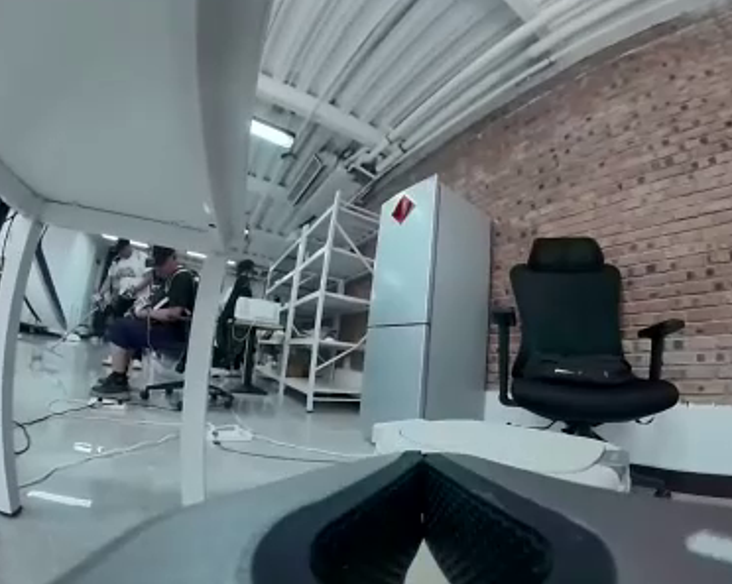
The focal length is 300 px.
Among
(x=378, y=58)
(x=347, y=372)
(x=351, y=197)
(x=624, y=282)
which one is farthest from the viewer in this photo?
(x=351, y=197)

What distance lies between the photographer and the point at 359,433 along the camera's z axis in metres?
1.725

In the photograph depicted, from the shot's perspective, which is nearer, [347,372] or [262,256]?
[347,372]

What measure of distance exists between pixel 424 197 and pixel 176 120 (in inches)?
57.55

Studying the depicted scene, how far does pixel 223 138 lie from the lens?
1.083 feet

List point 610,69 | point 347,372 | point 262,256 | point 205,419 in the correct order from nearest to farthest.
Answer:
point 205,419 → point 610,69 → point 347,372 → point 262,256

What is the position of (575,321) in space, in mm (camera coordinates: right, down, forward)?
(858, 117, 1036)

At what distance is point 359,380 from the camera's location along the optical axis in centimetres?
280.7

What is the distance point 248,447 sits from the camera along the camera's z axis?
128.8 centimetres

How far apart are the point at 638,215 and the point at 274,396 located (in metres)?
3.205

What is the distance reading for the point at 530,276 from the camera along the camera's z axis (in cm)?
122.2

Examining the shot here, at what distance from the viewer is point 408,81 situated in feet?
7.696

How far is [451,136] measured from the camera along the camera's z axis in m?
2.458

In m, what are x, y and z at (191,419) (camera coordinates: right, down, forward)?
(-0.377, 0.264, 0.574)

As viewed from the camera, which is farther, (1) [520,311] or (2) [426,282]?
(2) [426,282]

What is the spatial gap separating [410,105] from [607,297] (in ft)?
8.171

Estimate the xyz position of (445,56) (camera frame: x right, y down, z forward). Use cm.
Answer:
(56.9, -192.5, 200.8)

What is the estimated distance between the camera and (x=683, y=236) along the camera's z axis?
0.835 metres

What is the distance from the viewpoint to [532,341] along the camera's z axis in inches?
42.22

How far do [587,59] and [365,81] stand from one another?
1.834 metres

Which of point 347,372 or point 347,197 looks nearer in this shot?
point 347,372

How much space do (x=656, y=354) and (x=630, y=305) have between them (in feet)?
1.300

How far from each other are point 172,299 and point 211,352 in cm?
160.9
